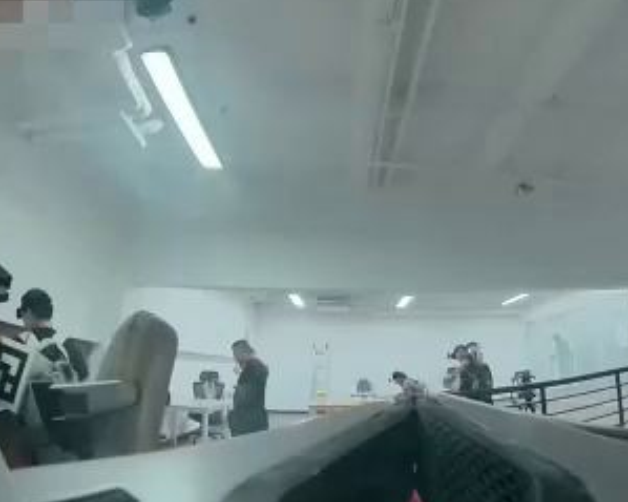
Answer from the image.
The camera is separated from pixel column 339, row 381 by 690.3 centimeters.
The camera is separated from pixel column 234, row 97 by 297.6 centimeters.
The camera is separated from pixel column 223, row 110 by 313.5 centimeters.
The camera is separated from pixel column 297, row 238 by 402.1 centimeters.
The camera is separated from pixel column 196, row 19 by 219.7 centimeters.
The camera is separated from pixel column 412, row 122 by 312.5 centimeters.
